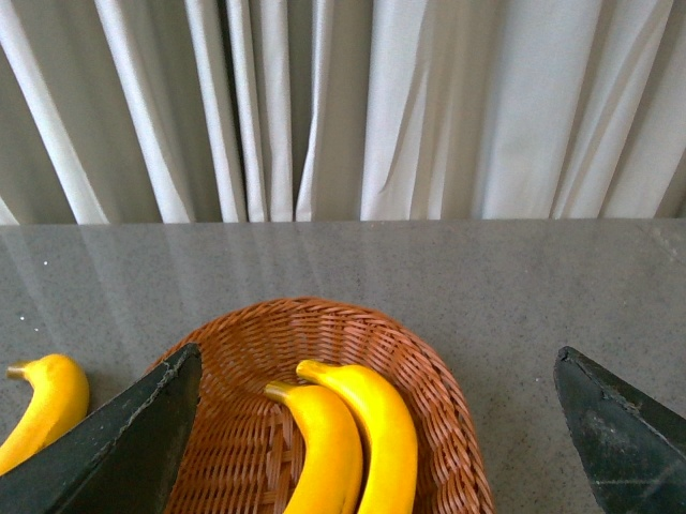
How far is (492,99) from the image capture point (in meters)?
0.566

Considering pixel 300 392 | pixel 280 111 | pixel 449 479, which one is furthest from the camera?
pixel 280 111

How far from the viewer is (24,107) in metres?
0.579

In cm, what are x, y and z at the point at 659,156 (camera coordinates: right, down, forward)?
(43.9, -14.6, 58.6)

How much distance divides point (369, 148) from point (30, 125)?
47.7cm

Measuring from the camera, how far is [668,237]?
60.7 cm

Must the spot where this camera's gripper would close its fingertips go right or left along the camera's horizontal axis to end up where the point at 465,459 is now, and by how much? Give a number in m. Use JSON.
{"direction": "right", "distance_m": 0.067}

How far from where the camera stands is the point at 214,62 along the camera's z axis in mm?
529

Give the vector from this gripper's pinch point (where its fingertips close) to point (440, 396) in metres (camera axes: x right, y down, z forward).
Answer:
(0.062, 0.075, 0.208)

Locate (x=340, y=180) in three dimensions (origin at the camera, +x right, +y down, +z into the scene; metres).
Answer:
(-0.004, -0.122, 0.639)

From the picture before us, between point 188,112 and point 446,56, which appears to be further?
point 188,112

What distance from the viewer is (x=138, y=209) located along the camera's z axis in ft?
2.273

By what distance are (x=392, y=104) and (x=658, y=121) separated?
0.359m

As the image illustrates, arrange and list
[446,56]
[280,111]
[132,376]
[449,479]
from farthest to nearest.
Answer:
1. [280,111]
2. [446,56]
3. [132,376]
4. [449,479]

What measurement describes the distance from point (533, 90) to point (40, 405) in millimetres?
618

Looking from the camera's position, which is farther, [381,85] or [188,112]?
[188,112]

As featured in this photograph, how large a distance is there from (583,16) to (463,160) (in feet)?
0.703

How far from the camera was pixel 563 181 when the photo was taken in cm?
61.6

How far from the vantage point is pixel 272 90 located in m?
0.542

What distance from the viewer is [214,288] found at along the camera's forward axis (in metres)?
0.520

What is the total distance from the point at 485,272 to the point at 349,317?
24.1cm

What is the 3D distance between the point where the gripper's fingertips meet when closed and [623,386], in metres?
0.050

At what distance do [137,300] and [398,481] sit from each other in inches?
14.91

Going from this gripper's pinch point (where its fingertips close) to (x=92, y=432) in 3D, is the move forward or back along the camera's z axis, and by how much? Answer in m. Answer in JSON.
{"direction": "back", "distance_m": 0.032}

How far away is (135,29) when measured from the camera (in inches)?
20.37

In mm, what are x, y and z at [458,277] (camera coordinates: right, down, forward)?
(143, 20, 530)

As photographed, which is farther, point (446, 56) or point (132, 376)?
point (446, 56)
